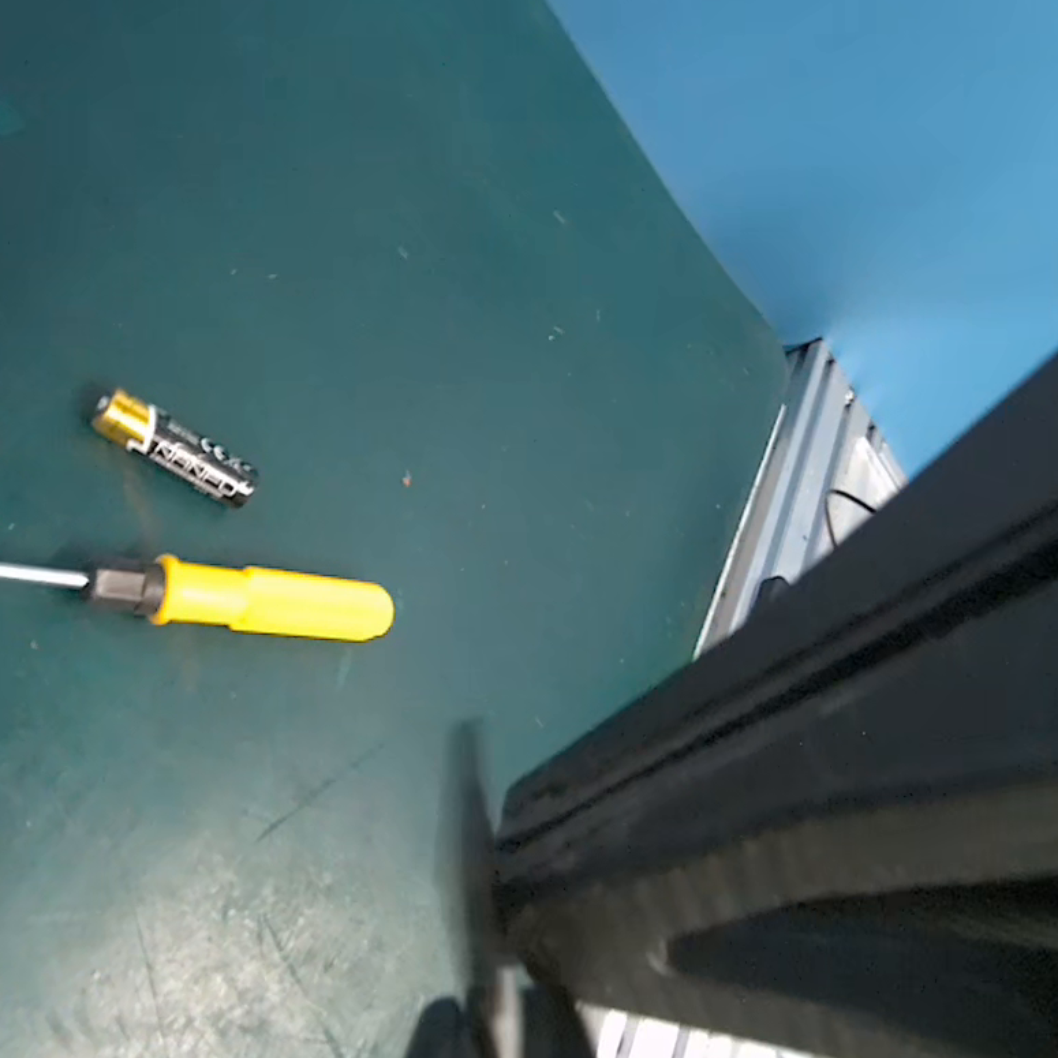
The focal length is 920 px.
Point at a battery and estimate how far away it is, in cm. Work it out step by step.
Position in the image: (194, 459)
Opposite edges: (92, 400), (253, 492)
Span in pixels = √((253 - 92)² + (492 - 400)²) = 185 px
Real span ≈ 5.2 cm
Distance from the camera = focal length × real span / span in pixels = 920 × 5.2 / 185 = 25.9 cm
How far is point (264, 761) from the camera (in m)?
0.272
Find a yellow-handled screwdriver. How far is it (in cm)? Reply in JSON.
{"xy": [167, 590], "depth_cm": 25.0}
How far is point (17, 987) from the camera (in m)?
0.215
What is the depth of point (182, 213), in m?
0.301
